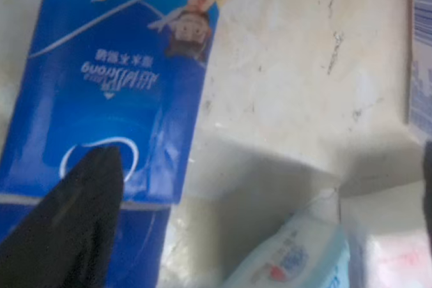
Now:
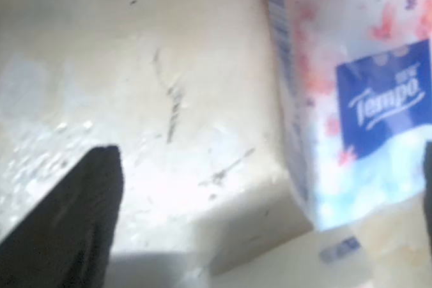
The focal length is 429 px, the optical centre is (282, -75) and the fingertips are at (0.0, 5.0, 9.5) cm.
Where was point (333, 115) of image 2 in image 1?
out of view
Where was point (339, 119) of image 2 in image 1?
out of view
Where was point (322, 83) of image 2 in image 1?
out of view
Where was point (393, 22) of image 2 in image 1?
out of view
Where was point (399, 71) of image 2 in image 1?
out of view
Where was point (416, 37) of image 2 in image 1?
out of view
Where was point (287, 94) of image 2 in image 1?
[425, 49]
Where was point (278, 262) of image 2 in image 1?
[395, 195]
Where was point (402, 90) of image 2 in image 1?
out of view
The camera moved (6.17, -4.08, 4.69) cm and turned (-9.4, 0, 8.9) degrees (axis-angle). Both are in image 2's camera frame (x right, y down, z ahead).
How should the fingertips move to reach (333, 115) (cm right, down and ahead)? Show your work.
Match in image 1: out of view, so can't triangulate
Depth ~ 12.5 cm
Right of the camera ~ 1.5 cm
Down from the camera ~ 5.2 cm
Offset = (right, down, depth) - fingertips = (1.5, 5.2, 12.5) - (0.0, 5.0, 9.5) = (1.5, 0.2, 3.0) cm
Would closing now pinch that exact spot? no
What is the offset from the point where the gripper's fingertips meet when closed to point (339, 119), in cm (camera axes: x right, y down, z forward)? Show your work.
Match in image 1: out of view, so can't triangulate
Depth ~ 12.5 cm
Right of the camera ~ 1.7 cm
Down from the camera ~ 5.3 cm
Offset = (right, down, depth) - fingertips = (1.7, 5.3, 12.5) - (0.0, 5.0, 9.5) = (1.7, 0.3, 3.0) cm
Would closing now pinch that exact spot? no
